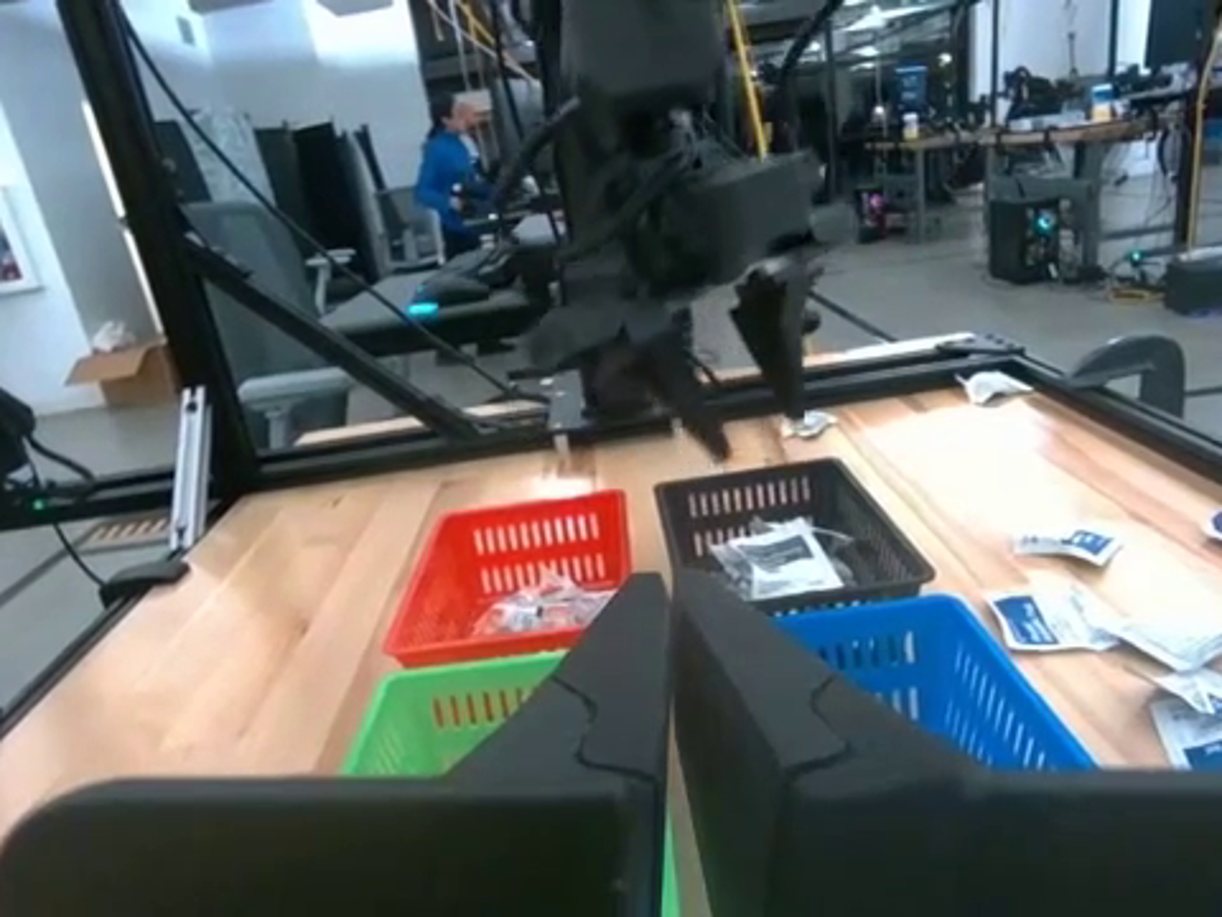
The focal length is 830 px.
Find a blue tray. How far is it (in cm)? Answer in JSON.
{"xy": [915, 650], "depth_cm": 33.1}
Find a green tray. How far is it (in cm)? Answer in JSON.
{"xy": [444, 704], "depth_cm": 34.0}
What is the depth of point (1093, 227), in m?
4.30
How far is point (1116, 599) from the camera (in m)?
0.41
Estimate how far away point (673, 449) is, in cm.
71.3
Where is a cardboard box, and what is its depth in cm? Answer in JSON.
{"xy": [133, 373], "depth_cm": 469.1}
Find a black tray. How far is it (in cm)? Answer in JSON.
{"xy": [711, 508], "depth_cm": 48.8}
